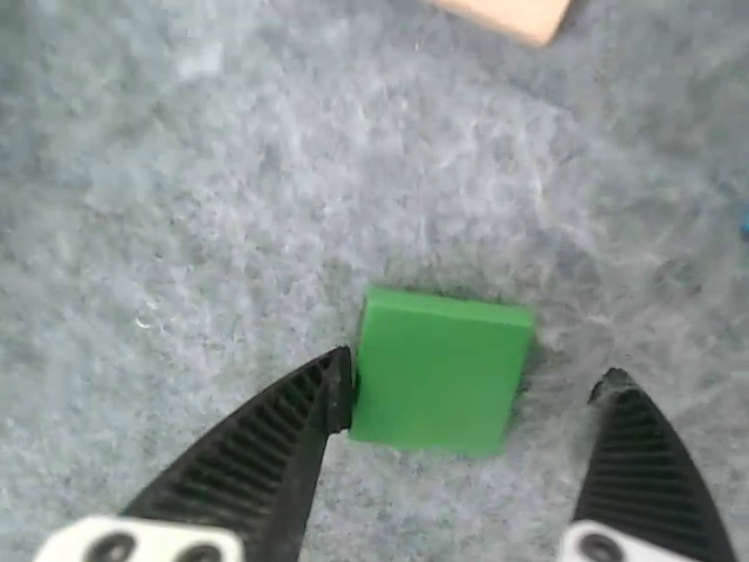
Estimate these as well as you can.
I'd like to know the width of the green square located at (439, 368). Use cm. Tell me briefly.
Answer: The width across the green square located at (439, 368) works out to 3.6 centimeters.
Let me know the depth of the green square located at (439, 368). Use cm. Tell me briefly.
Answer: Looking through the camera, the green square located at (439, 368) is about 11.3 centimeters away.
